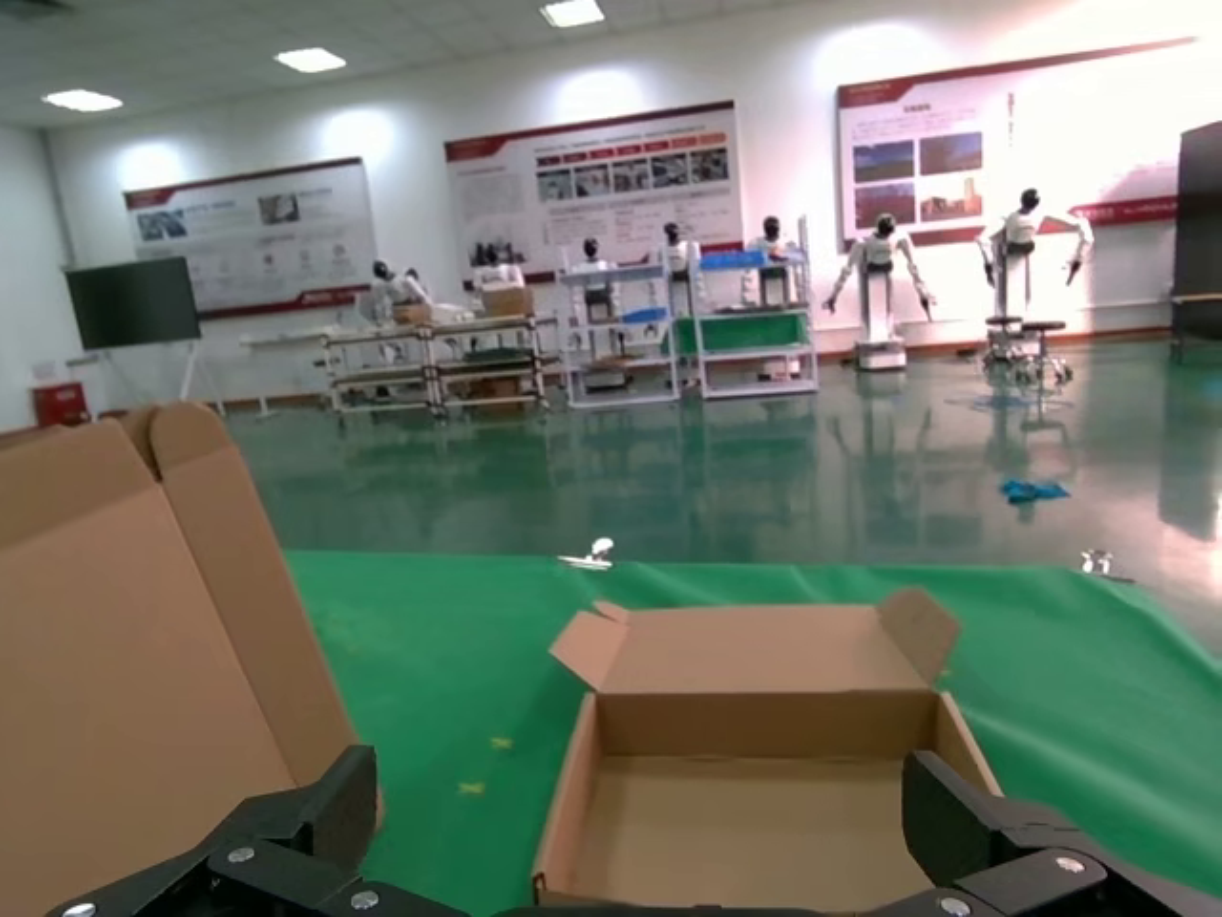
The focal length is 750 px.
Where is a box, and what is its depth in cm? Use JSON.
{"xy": [745, 736], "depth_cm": 51.5}
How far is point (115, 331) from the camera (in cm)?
608.3
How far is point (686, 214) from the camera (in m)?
5.823
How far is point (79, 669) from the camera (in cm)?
34.3
